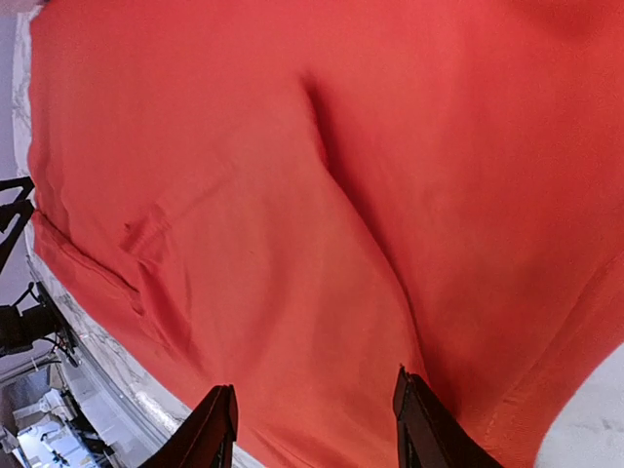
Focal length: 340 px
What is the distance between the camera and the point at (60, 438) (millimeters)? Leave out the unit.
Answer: 2400
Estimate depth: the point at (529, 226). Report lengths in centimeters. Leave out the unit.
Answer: 8.2
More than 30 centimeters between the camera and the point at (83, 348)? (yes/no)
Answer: yes
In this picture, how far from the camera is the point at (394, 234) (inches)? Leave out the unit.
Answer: 4.2
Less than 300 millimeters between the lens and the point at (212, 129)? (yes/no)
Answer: yes
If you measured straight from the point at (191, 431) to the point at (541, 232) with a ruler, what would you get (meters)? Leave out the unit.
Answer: 0.107
